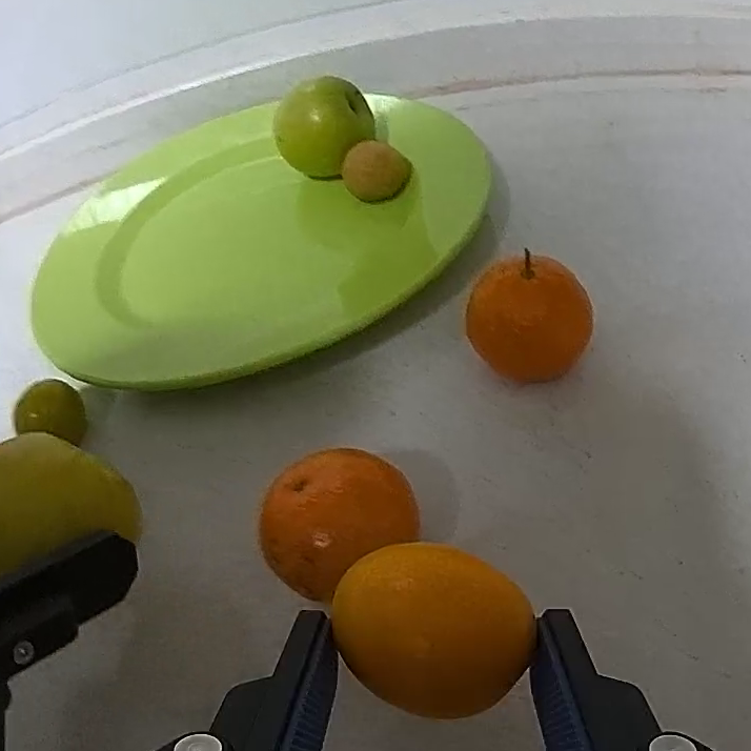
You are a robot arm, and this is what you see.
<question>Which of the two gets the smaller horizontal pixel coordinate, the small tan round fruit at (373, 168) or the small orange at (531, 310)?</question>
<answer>the small tan round fruit</answer>
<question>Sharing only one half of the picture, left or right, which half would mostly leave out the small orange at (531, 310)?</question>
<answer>left</answer>
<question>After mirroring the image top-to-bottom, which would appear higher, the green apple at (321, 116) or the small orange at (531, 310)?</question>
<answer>the small orange</answer>
